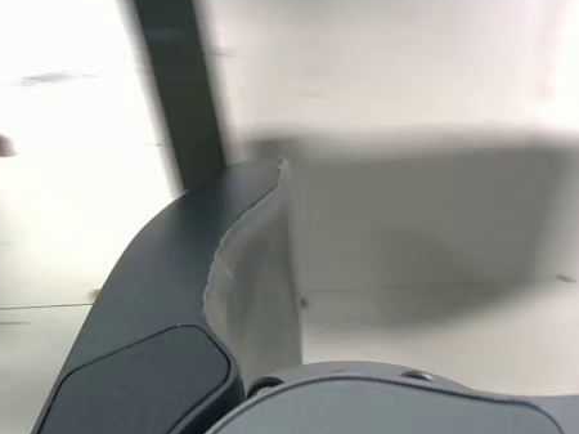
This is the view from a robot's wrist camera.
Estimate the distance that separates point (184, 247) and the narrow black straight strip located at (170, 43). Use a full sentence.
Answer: The straight-line distance between point (184, 247) and the narrow black straight strip located at (170, 43) is 7.0 cm.
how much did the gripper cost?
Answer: can't tell from the photo
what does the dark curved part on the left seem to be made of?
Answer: it looks like it's made of dark plastic.
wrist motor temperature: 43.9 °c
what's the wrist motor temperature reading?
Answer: 43.9 °c
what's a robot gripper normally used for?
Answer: grabbing and holding things
